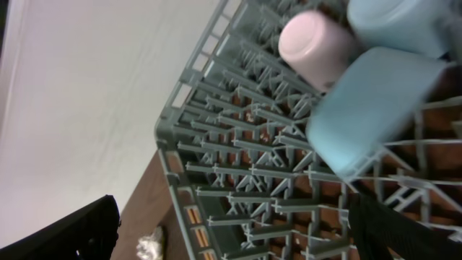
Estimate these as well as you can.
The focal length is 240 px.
The light-blue cup at (384, 86): offset from the fingertips, in the hand frame? Measure in cm. No need to be exact. Answer in JSON. Count right and up and forward as positive.

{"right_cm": 11, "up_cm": 3, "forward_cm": 9}

